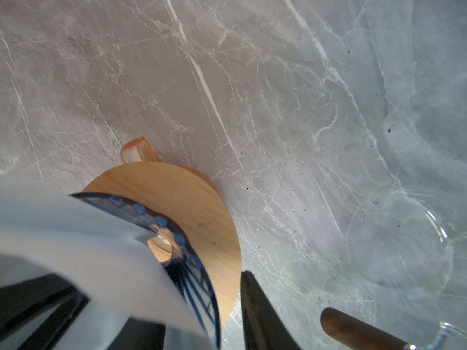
Operator: Looking at this frame, how far are the fingertips from the brown handle near column 345, row 328?
A. 9.6 inches
B. 3.7 inches
C. 6.0 inches
D. 2.3 inches
Robot: C
